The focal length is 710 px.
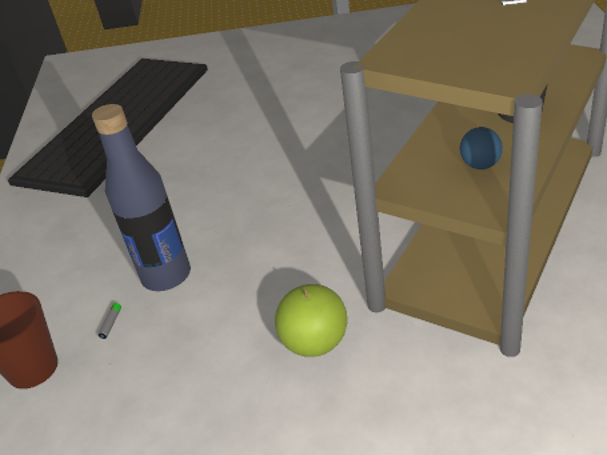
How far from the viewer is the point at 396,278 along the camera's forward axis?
2.644 feet

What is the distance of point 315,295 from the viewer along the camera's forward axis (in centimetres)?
73.3

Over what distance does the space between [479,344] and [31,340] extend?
452mm

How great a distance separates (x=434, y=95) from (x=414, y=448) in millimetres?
327

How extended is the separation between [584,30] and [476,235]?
75.2cm

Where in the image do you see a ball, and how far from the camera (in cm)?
(480, 148), 67.4 cm

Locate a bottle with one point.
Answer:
(140, 206)

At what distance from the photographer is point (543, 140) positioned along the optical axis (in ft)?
2.378

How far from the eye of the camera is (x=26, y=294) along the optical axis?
0.777 metres

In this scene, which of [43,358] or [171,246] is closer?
[43,358]

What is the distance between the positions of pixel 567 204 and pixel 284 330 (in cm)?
39.1

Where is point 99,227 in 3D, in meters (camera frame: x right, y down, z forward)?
(-0.265, -0.001, 0.975)

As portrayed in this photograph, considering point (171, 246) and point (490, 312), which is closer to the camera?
point (490, 312)

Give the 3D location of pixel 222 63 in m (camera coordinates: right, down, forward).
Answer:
(-0.143, -0.293, 1.279)

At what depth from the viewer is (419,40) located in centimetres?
62.5

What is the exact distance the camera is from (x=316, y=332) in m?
0.719

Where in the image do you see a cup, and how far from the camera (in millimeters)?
(20, 352), 748 millimeters

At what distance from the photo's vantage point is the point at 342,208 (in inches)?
36.84

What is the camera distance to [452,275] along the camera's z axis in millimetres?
796
